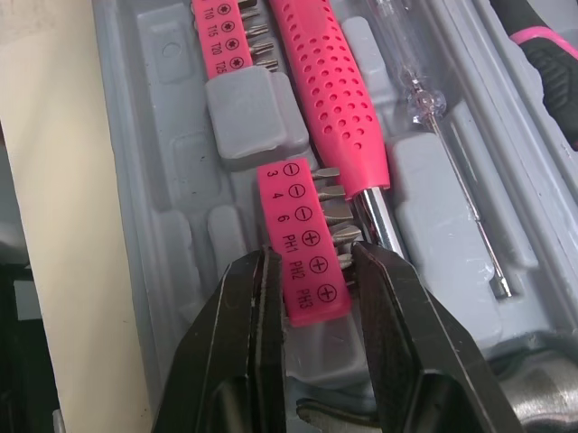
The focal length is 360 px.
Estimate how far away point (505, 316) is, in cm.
10.6
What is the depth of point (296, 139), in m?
0.116
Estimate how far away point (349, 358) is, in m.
0.096
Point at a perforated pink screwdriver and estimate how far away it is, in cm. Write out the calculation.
Position in the image: (338, 107)
Edge pixels: (311, 134), (375, 114)
Span in the image = sqrt((375 - 311)^2 + (134 - 114)^2) = 67 px
True span: about 2.1 cm
Distance = focal length * true span / span in the image = 360 * 2.1 / 67 = 11.3 cm
